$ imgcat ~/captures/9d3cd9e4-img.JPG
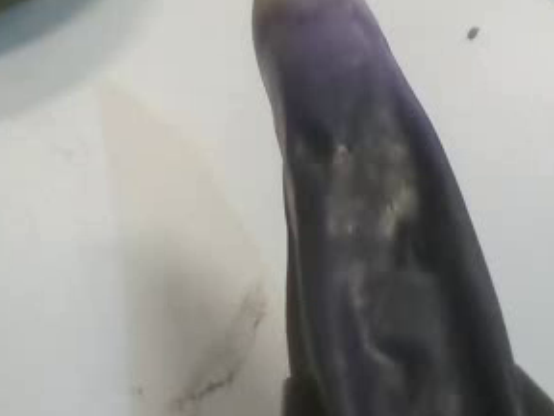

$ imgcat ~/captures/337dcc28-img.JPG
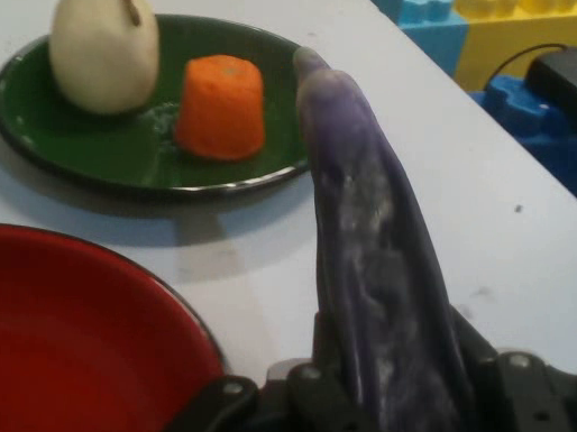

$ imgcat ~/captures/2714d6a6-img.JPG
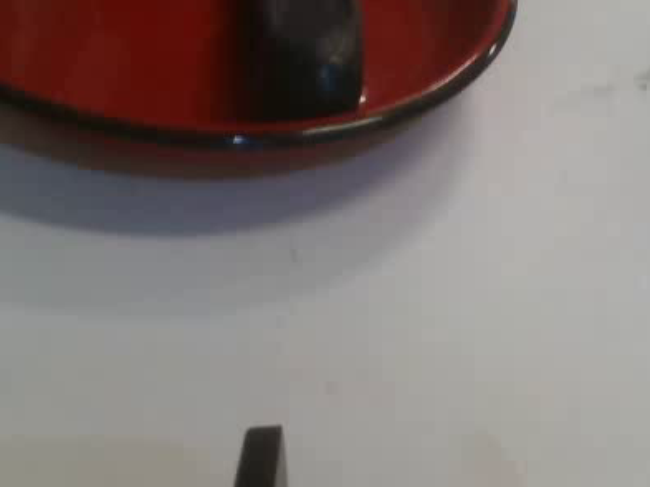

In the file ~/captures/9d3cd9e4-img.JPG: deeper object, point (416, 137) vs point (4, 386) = point (4, 386)
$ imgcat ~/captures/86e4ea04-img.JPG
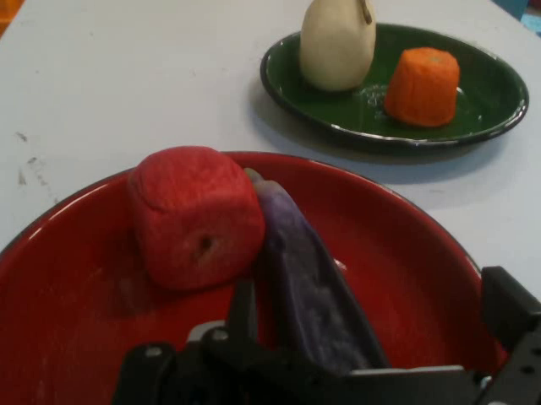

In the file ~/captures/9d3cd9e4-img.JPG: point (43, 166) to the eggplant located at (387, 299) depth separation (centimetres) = 13.9
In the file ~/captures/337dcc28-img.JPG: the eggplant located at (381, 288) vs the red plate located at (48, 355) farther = red plate
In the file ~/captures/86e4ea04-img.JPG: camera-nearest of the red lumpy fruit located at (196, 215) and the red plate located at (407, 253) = red lumpy fruit
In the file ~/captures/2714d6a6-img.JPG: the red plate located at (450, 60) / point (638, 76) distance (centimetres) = 9.8
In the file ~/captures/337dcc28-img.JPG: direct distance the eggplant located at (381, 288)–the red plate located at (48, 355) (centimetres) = 18.5
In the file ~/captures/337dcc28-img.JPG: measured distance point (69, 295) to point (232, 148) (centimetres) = 15.5
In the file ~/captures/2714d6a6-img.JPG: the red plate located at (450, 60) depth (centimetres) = 37.1
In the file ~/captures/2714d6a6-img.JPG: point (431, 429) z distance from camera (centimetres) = 28.1
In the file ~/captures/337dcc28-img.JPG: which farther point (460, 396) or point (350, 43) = point (350, 43)
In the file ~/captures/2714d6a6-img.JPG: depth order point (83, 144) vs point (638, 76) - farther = point (638, 76)
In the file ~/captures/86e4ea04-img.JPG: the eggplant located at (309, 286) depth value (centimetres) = 24.7
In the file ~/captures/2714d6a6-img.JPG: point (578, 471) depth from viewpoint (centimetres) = 28.0
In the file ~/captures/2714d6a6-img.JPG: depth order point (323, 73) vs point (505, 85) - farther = point (505, 85)
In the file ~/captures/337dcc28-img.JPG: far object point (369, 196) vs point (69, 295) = point (69, 295)
